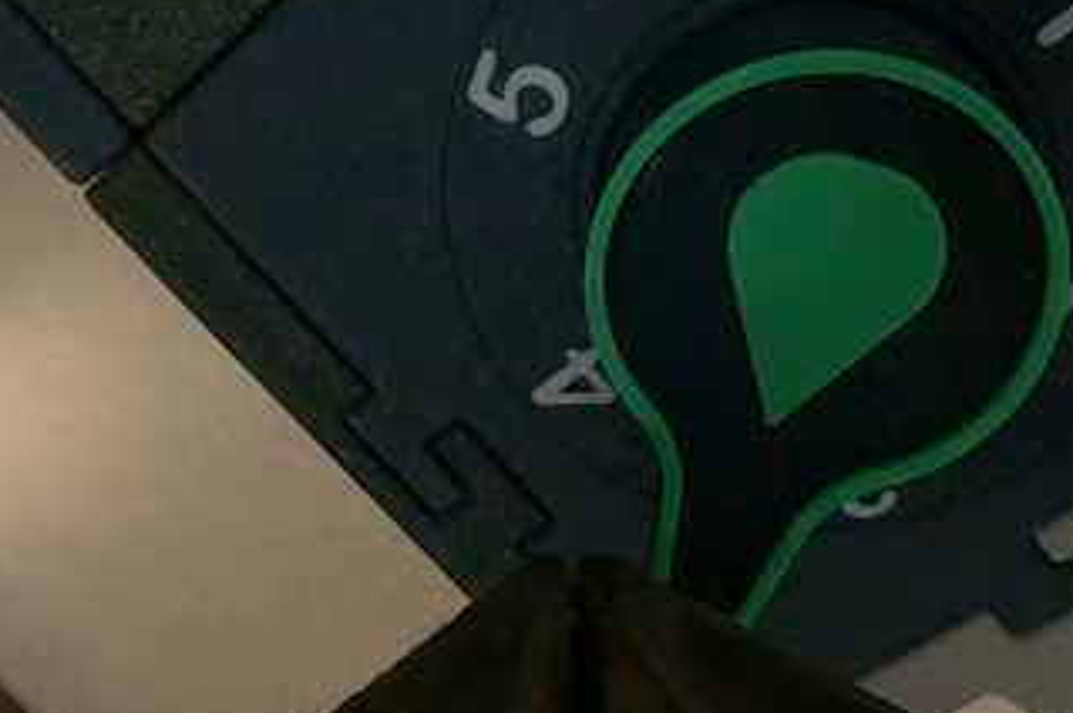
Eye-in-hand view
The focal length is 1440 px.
the knob camera range: 0.13 m
the knob grip opening: 0.04 m
